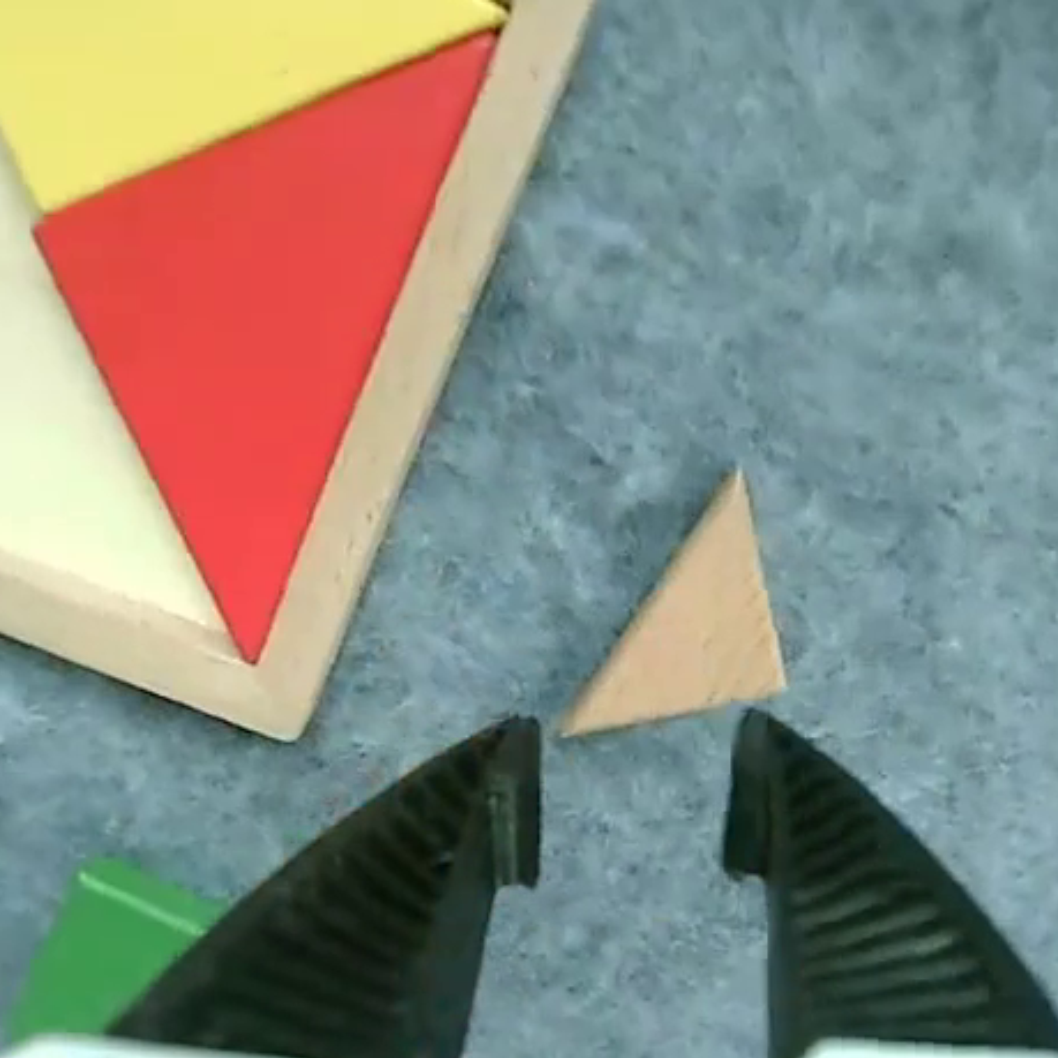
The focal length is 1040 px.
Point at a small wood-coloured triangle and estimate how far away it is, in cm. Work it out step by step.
Location: (697, 635)
Edges: (645, 599), (781, 690)
Size in pixels = sqrt((781 - 645)**2 + (690 - 599)**2) = 164 px
Actual size ~ 2.4 cm
Distance = focal length * actual size / size in pixels = 1040 * 2.4 / 164 = 15.2 cm
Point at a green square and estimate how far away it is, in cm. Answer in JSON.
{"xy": [102, 980], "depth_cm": 16.5}
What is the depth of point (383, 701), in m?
0.166
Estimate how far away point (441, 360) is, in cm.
14.6
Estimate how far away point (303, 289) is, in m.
0.143
